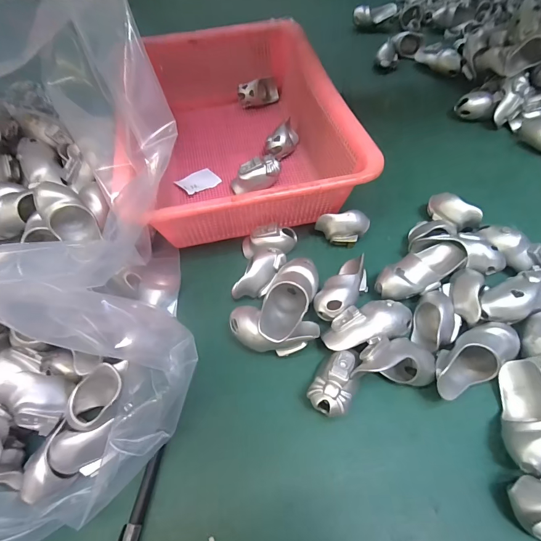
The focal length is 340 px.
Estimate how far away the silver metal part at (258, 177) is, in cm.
42.6
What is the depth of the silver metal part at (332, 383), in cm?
28.1
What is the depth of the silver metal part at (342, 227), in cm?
37.5
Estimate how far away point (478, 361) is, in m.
0.267
